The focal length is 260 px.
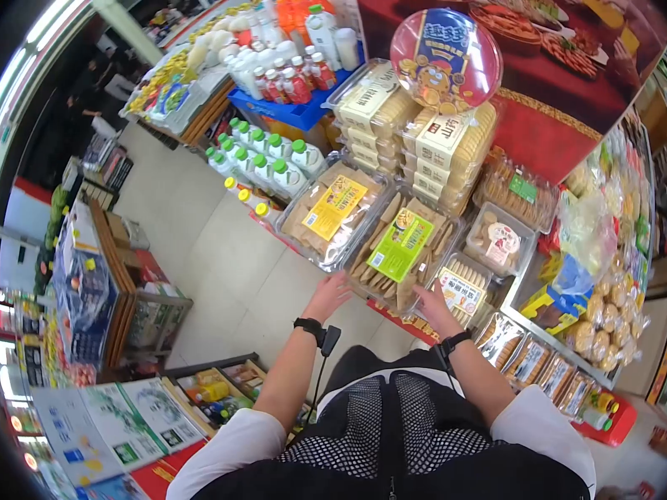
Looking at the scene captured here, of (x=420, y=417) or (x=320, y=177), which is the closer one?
(x=420, y=417)

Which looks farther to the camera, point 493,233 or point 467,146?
point 493,233

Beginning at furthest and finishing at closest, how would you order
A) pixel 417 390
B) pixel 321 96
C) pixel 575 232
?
pixel 321 96
pixel 575 232
pixel 417 390

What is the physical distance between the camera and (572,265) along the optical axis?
484 millimetres

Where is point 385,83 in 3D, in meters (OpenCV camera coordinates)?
(0.126, -0.431, 0.549)

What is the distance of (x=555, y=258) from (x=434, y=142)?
0.537 meters

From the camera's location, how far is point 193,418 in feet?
2.368

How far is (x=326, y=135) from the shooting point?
92.0cm

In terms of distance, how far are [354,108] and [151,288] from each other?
6.226 feet

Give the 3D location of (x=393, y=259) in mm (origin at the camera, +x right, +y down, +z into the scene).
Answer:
(162, 25, 677)

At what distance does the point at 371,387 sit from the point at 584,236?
644 mm

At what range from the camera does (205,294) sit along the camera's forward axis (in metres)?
1.787

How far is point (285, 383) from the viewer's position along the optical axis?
0.436 metres

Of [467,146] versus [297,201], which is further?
[297,201]

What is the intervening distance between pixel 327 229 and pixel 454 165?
0.390m

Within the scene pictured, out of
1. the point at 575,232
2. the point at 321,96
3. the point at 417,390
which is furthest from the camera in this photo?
the point at 321,96

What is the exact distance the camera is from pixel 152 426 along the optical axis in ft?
1.863

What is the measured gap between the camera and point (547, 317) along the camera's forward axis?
0.545 metres

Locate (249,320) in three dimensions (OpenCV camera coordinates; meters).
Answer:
(-0.580, 0.476, 1.638)

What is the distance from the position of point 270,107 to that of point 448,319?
83.1 centimetres

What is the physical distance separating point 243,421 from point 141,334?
1.797 metres

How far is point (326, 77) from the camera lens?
65.4cm

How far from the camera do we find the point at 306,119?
27.56 inches
